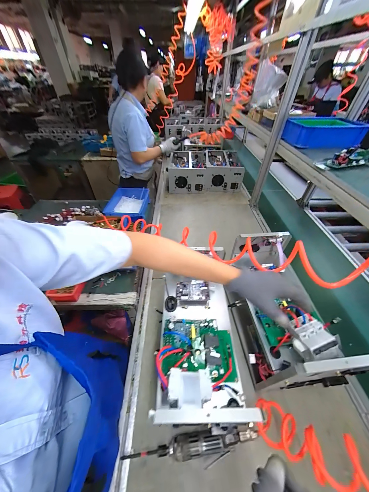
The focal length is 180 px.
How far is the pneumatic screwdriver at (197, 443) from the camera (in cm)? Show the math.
Opposite edges: (123, 455), (257, 436)
Physical size across the view ≈ 32.5 cm
Size in the image = √((257 - 123)² + (455 - 436)²) = 135 px
Distance = focal length · physical size / size in the image = 180 · 32.5 / 135 = 43.3 cm
